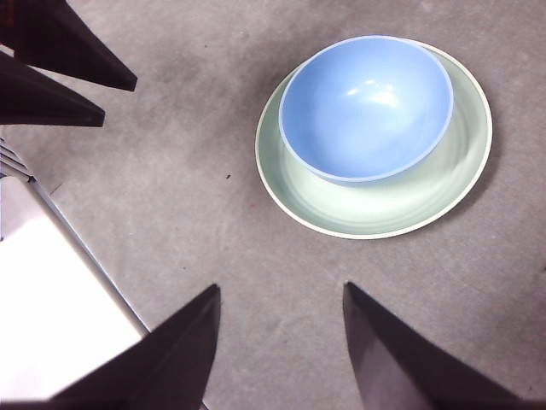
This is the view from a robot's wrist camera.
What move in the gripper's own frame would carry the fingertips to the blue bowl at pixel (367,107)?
Right 3.2 inches, then up 1.0 inches, then forward 10.4 inches.

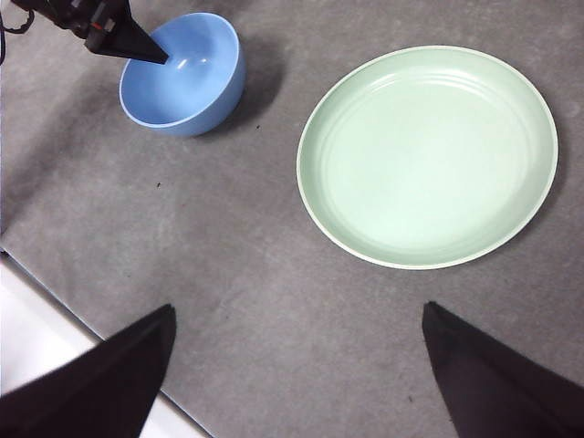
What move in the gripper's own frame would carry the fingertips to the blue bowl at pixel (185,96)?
Left 5.0 inches, then up 1.3 inches, then forward 14.6 inches.

